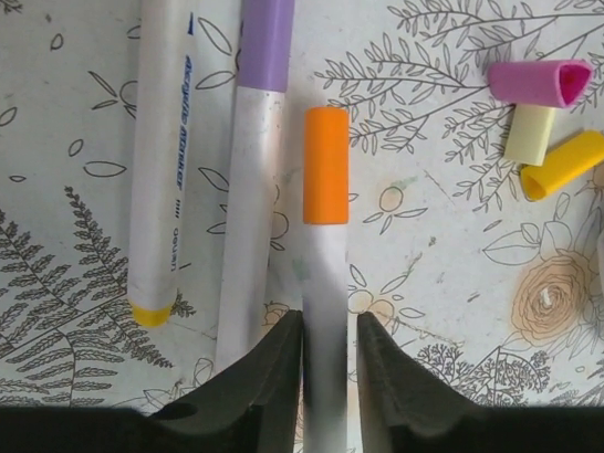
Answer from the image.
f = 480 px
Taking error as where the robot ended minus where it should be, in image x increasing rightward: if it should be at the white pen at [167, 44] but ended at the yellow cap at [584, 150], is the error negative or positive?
positive
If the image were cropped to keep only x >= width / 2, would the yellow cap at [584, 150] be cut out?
no
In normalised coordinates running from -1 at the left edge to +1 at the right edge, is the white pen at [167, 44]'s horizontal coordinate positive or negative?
negative
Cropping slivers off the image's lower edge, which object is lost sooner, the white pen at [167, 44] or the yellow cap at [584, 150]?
the yellow cap
